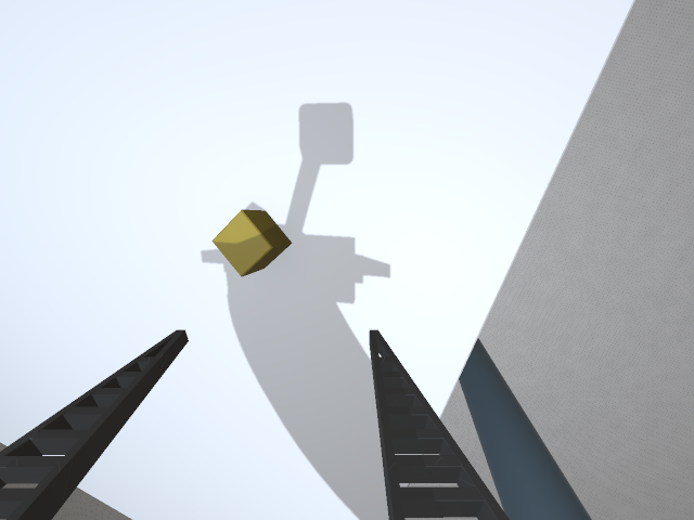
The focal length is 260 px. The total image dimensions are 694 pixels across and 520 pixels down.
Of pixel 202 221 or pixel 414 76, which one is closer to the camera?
pixel 414 76

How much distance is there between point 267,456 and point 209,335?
0.17 metres

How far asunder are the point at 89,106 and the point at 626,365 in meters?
1.67

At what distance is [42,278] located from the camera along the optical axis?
1.154 feet

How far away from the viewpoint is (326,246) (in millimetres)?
260

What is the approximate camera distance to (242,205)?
27.2 centimetres

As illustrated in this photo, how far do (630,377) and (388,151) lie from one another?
4.759 ft

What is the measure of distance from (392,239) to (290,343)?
6.30 inches

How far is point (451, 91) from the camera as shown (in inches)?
8.50

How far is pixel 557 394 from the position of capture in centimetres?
108.9

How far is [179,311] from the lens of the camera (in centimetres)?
31.2

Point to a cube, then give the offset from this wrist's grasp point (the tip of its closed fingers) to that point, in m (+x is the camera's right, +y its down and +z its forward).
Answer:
[252, 241], offset (-0.048, -0.057, 0.092)

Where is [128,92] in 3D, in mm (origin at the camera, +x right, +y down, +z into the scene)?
(-235, -180, 279)

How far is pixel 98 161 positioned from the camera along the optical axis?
30.2 centimetres

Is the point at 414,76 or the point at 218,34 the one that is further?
the point at 218,34

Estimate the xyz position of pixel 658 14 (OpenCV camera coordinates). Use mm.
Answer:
(1005, -792, 835)

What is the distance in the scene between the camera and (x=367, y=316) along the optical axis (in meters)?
0.26

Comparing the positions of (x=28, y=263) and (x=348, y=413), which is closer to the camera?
(x=348, y=413)
